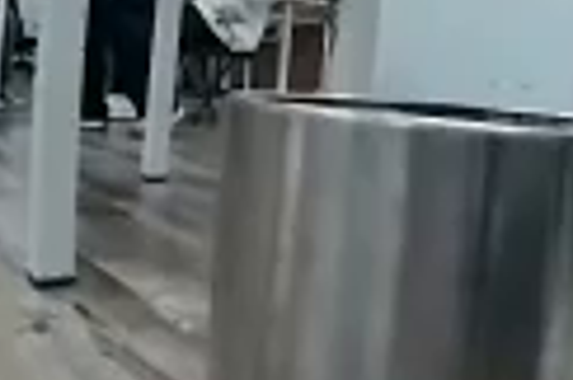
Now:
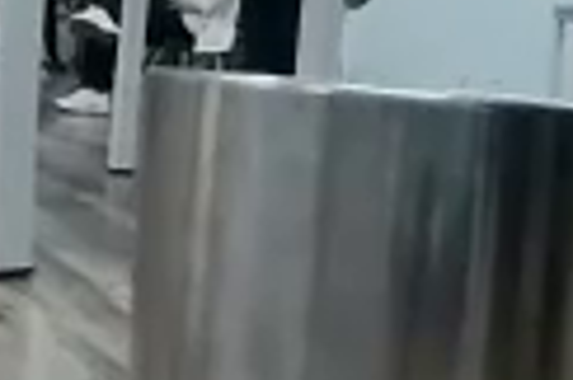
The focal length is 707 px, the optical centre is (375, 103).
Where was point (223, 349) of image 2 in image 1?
[309, 374]
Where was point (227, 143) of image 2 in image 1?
[317, 174]
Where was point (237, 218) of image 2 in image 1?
[326, 247]
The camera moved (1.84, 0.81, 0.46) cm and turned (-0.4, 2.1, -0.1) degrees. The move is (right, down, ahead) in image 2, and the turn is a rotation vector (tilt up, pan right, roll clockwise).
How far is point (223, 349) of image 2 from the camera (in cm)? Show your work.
In image 1: (309, 374)
Lens distortion: too large to triangulate
Depth by eye: about 21.2 cm
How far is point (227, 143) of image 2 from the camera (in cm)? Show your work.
In image 1: (317, 174)
Lens distortion: small
Without the rotation = (317, 174) rotated by (0.4, -2.1, 0.1) degrees = (291, 169)
Shift in x = 291 - 227 = 64 px
Pixels from centre = 291 - 375 = -84 px
Depth = (focal length * move right - pixels from centre * move ahead) / shift = (707 * 1.84 - (-84) * 0.46) / 64 = (1300.88 - (-38.64)) / 64 = 1339.52 / 64 = 20.9 cm
